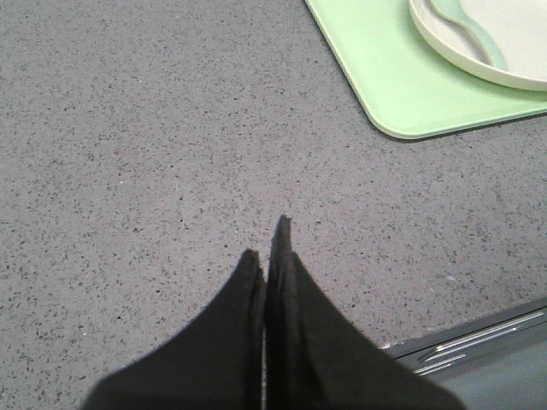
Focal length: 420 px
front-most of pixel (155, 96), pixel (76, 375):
pixel (76, 375)
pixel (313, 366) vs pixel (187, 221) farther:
pixel (187, 221)
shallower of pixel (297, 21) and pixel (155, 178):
pixel (155, 178)
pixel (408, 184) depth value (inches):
13.7
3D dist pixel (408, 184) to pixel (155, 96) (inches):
9.4
